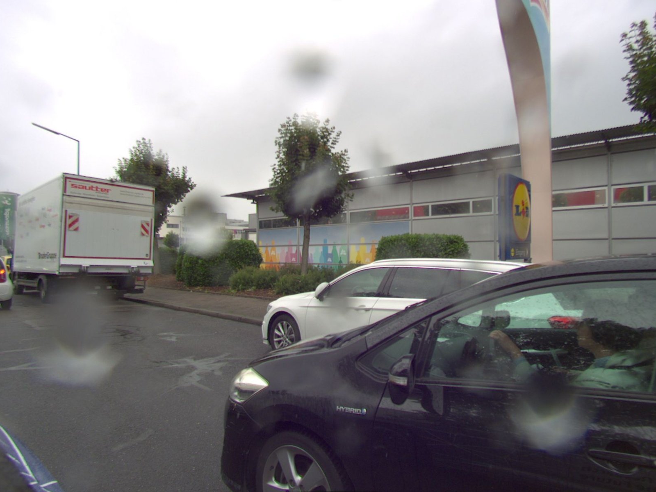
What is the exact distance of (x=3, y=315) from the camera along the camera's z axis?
10212 mm

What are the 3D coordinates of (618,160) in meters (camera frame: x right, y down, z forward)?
(9.31, -2.66, 12.85)

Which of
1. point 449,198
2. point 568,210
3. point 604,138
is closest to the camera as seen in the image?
point 604,138

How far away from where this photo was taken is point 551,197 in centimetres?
1002

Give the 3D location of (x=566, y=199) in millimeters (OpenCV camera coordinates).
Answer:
(8241, -1556, 13912)

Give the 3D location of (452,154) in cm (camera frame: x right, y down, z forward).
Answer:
(470, -334, 1524)

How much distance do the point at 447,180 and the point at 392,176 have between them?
269 cm

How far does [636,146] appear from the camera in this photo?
1251cm

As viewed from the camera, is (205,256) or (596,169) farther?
(205,256)

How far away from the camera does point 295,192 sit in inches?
568

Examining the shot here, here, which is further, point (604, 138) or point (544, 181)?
point (604, 138)

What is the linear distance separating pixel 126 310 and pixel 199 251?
5.74 metres

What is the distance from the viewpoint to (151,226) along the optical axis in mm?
13402

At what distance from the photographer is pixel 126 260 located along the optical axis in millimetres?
12769

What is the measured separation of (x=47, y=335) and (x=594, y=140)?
1566 cm

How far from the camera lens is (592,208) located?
13333 mm

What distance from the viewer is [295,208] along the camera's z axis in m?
14.8

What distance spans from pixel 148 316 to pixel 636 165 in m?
14.9

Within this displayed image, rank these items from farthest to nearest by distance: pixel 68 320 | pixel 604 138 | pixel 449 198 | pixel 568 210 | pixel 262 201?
pixel 262 201 > pixel 449 198 > pixel 568 210 > pixel 604 138 > pixel 68 320

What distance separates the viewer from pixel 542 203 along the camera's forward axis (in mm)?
10206

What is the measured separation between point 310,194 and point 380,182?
19.2ft

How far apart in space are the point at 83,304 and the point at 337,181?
891 cm
